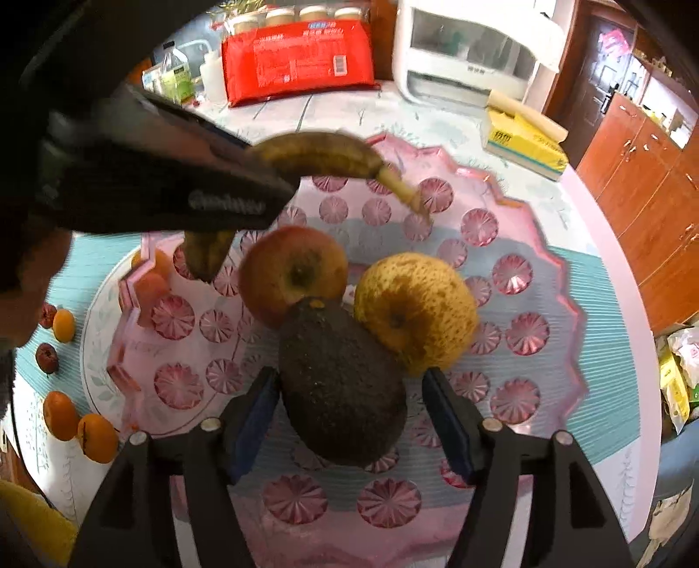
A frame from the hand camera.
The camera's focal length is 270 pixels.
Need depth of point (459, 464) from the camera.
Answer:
About 2.6 inches
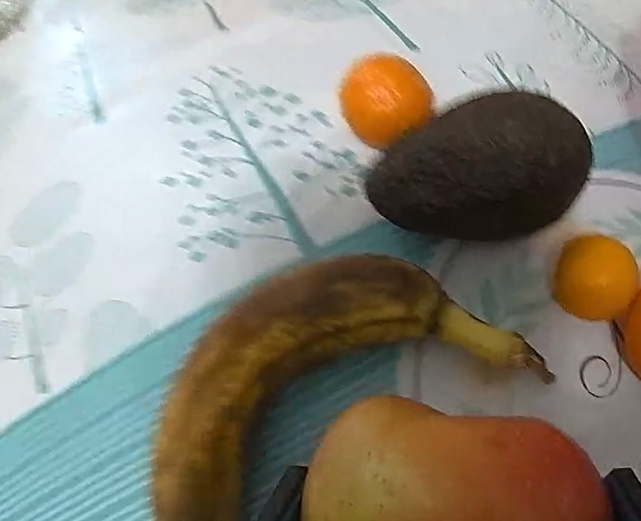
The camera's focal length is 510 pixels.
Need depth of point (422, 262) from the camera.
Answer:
About 7.6 inches
